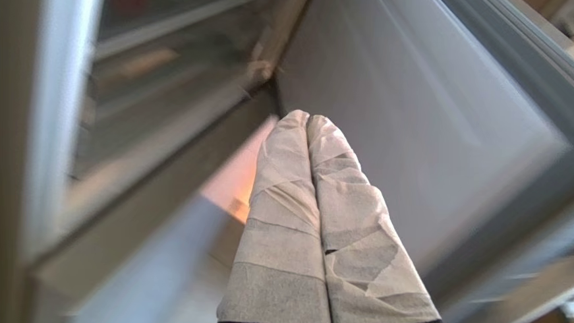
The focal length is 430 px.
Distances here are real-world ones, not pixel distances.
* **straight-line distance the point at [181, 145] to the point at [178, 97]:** 7.4 centimetres
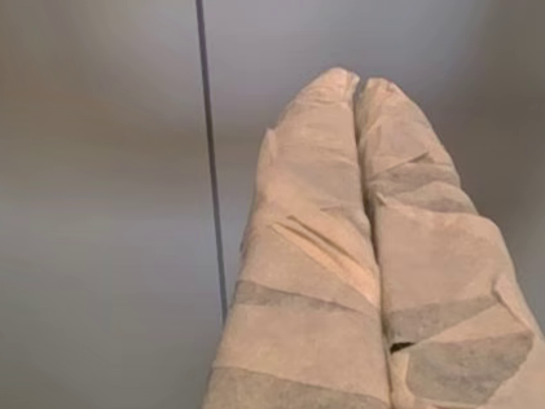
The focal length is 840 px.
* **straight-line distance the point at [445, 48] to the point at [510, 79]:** 6.3 centimetres
